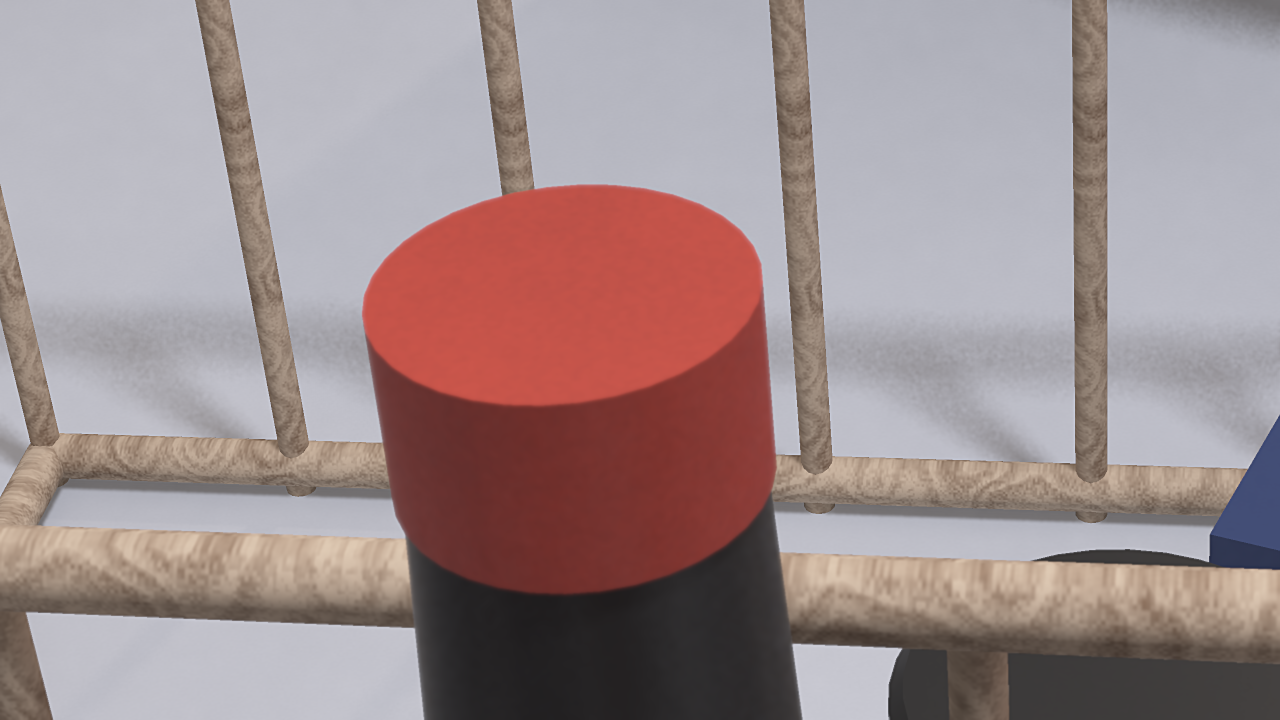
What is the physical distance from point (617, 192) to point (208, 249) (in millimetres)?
453

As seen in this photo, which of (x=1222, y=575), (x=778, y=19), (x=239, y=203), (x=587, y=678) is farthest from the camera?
(x=239, y=203)

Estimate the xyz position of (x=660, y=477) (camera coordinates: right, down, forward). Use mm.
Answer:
(1, 8, 222)

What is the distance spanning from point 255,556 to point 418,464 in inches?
3.47

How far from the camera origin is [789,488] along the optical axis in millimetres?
580

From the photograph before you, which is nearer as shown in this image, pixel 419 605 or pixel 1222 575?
pixel 419 605

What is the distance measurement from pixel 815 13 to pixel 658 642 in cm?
53.2

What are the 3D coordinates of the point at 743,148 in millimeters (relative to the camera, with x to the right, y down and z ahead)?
(24, -48, 700)

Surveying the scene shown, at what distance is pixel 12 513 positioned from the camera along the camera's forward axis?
0.590 m

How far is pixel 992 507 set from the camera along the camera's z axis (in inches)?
22.68

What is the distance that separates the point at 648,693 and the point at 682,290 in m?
0.031

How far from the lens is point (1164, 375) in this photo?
0.612 m

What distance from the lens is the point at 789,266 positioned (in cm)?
55.5

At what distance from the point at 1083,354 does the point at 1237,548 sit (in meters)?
0.062

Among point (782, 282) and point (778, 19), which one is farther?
point (782, 282)

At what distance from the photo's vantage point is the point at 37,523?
0.596 meters

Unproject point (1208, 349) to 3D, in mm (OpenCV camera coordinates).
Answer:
(114, -2, 618)

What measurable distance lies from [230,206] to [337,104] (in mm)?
48

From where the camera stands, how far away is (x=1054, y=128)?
69.5 cm

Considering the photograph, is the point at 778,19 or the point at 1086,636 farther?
the point at 778,19

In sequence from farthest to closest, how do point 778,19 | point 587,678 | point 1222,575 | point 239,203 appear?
1. point 239,203
2. point 778,19
3. point 1222,575
4. point 587,678

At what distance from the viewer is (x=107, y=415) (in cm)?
63.3

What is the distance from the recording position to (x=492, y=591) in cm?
22.9
